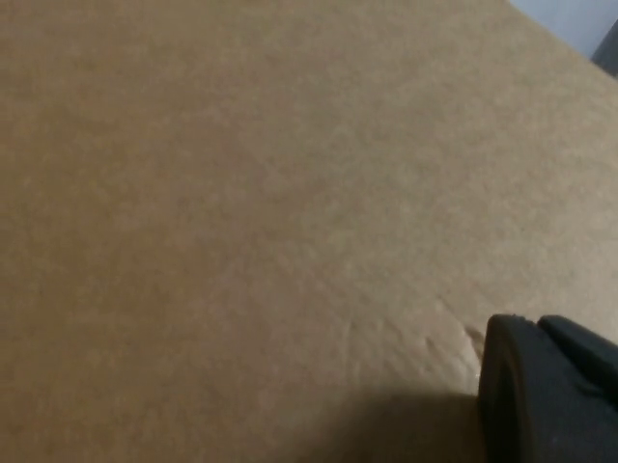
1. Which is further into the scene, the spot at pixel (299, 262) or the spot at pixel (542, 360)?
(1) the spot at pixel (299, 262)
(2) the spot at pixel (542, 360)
(1)
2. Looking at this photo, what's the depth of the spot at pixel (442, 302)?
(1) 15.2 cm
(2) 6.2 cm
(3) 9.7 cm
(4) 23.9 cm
(1)
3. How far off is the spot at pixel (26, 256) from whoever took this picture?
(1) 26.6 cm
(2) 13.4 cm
(2)
